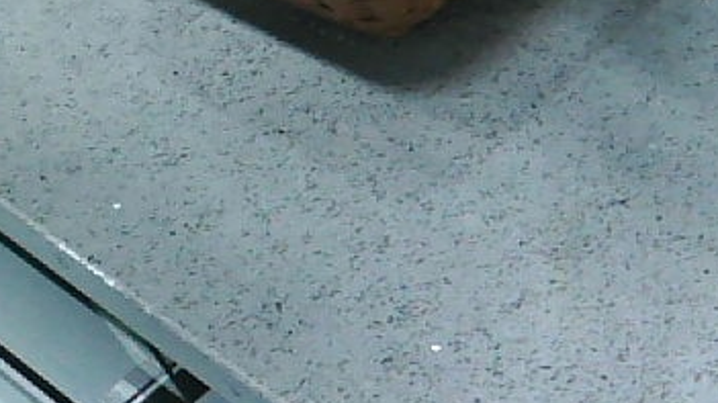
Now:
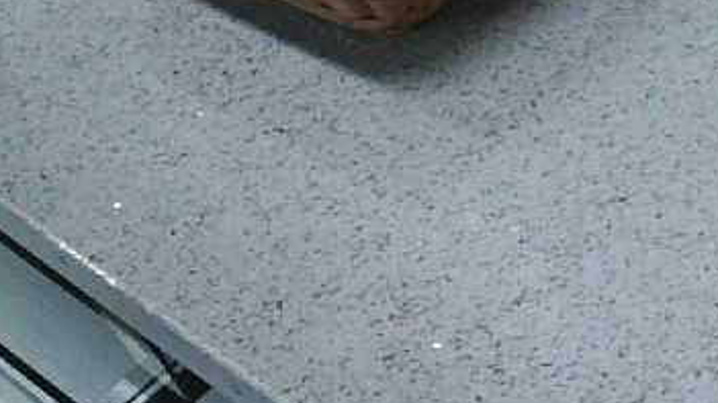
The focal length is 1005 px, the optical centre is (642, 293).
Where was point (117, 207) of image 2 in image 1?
[116, 208]
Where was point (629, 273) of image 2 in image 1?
[628, 275]
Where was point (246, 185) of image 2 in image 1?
[246, 186]
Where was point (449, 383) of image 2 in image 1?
[447, 386]
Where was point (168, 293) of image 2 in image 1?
[167, 294]
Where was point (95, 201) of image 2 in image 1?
[94, 202]
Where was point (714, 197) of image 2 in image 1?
[715, 200]
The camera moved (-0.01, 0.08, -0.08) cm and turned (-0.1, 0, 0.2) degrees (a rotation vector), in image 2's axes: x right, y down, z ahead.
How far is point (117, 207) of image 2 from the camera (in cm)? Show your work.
In image 1: (116, 208)
Lens distortion: small
Corrected for the turn = (116, 208) rotated by (0.1, 0, -0.2) degrees = (116, 208)
Parallax in x = 116 - 117 = -1 px, too small to triangulate
Depth by eye ≈ 42.5 cm
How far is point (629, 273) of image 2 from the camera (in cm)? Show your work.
In image 1: (628, 275)
Lens distortion: small
Corrected for the turn = (628, 275) rotated by (0.1, 0, -0.2) degrees = (628, 273)
Parallax in x = 628 - 629 = -1 px, too small to triangulate
Depth by eye ≈ 39.4 cm
